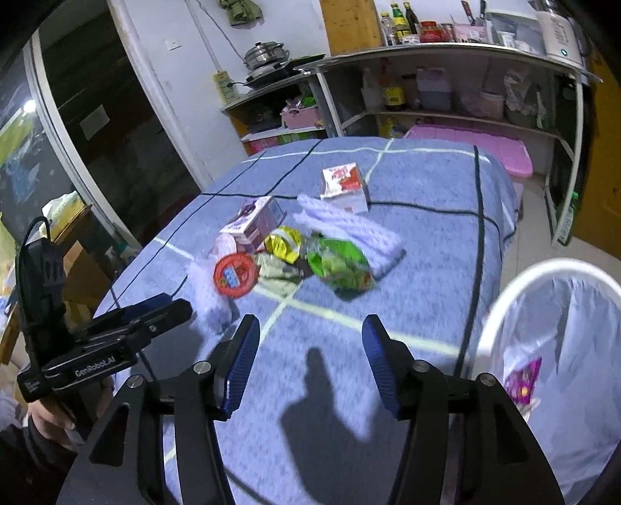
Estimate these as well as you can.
Find the distance between the spot at column 334, row 103 and the camera.
=> Measured from the camera, the spot at column 334, row 103 is 34.2in away.
Compared with the spot at column 235, row 378, is the spot at column 104, row 246 farther from the camera? Reply YES or NO.
=> YES
Along the viewing direction, how far away is the spot at column 481, row 212?
=> The distance from the camera to the spot at column 481, row 212 comes out to 8.2in.
What depth would a depth sensor at the camera report for the spot at column 306, row 287?
=> The estimated depth of the spot at column 306, row 287 from the camera is 8.8in.
I want to know how far the spot at column 337, row 64 is from the camera.
=> The camera sees the spot at column 337, row 64 at a depth of 32.2in.
